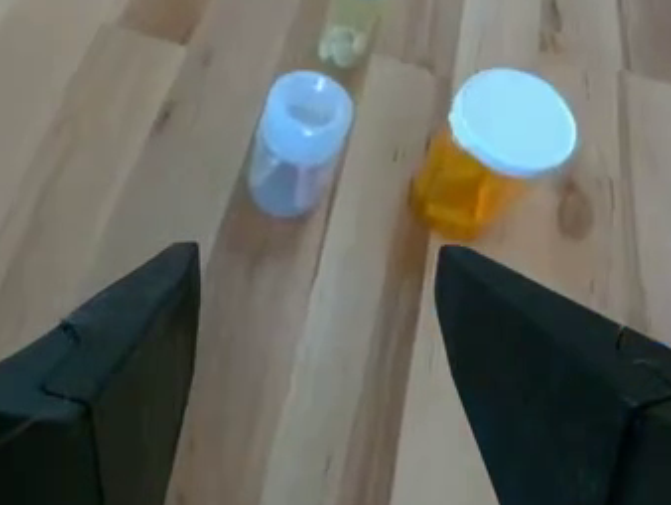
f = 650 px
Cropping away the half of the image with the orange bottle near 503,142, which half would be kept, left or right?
left
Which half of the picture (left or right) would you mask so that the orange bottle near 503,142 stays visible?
left
